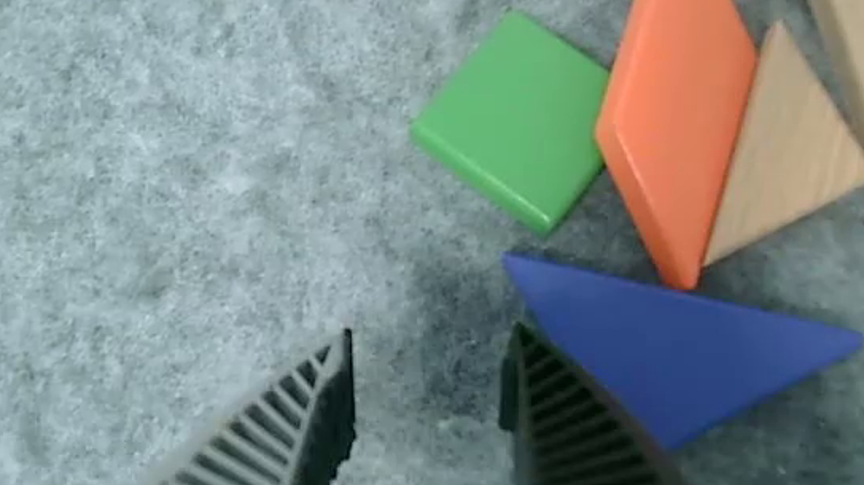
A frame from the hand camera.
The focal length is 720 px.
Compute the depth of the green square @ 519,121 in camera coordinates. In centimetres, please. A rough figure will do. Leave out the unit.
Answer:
13
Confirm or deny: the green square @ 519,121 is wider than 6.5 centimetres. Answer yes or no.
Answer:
No
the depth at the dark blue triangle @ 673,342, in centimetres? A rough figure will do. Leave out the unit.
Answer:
12
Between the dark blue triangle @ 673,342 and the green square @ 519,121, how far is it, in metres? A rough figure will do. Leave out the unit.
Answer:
0.05
